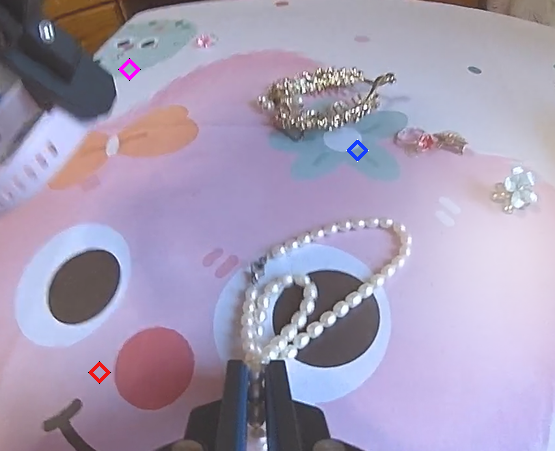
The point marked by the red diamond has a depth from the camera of 141 millimeters.
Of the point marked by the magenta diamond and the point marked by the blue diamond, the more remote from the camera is the point marked by the magenta diamond.
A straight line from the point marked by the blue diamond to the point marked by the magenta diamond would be 209 millimeters long.
